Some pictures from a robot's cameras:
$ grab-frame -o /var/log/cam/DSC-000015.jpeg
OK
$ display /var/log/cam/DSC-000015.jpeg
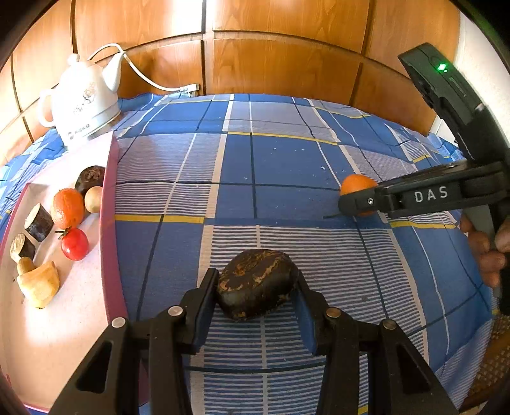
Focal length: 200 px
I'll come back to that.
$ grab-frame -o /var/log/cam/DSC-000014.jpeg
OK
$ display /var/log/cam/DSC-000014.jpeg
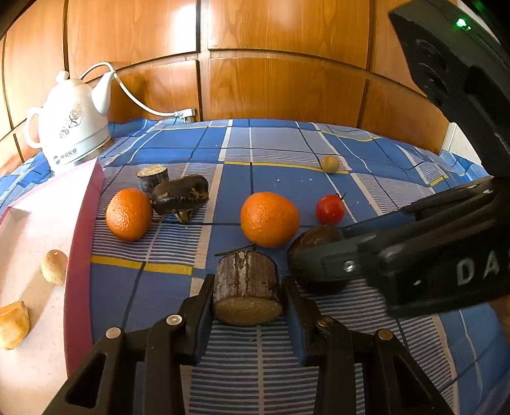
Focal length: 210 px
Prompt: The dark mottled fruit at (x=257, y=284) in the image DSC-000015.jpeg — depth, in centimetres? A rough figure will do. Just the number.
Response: 9

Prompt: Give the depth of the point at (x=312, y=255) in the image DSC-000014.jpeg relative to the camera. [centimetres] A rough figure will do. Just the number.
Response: 10

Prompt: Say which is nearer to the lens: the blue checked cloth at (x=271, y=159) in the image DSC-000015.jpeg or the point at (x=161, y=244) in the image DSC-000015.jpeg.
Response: point at (x=161, y=244) in the image DSC-000015.jpeg

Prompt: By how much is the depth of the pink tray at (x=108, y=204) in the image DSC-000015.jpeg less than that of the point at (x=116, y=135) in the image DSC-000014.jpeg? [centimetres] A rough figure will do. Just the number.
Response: 25

